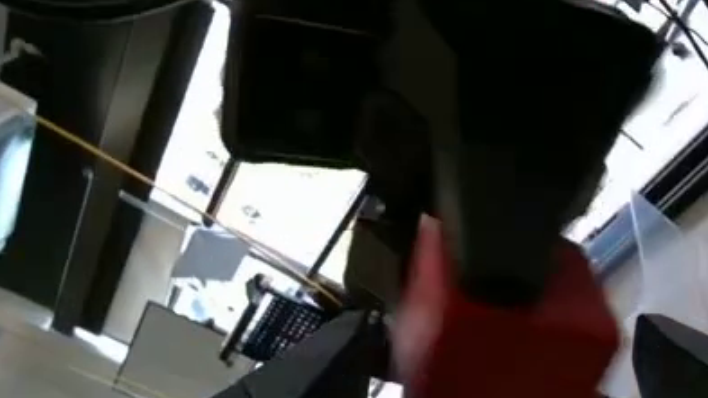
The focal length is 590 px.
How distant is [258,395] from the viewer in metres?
0.073

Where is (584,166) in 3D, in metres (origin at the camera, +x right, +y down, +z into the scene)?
(0.043, -0.006, 0.105)

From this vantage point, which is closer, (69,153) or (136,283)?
(69,153)

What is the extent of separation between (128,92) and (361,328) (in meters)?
3.962

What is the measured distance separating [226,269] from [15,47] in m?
1.768

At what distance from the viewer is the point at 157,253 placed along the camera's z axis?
14.034ft

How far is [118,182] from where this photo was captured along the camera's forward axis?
13.301 ft

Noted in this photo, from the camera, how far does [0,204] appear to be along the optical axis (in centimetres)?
383.1

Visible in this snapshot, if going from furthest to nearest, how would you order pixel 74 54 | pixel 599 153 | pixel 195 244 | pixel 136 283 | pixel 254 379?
pixel 136 283 → pixel 195 244 → pixel 74 54 → pixel 599 153 → pixel 254 379

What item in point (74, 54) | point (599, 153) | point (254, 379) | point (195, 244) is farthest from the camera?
point (195, 244)

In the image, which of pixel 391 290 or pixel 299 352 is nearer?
pixel 299 352

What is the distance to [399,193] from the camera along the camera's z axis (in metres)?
0.182

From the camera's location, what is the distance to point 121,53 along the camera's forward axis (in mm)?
3665

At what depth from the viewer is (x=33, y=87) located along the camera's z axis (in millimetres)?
3831

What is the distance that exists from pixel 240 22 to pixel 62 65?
13.146 ft

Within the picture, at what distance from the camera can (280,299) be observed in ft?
8.137

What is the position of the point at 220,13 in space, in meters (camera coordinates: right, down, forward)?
(-0.754, -1.068, 3.607)

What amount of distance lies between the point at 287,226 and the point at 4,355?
213.6 centimetres

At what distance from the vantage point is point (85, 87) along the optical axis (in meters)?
3.782

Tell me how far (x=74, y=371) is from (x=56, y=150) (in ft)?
5.262

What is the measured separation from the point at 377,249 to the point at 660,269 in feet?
1.434

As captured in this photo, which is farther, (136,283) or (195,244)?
(136,283)

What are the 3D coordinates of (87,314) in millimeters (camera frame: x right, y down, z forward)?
(-1959, 870, 4568)
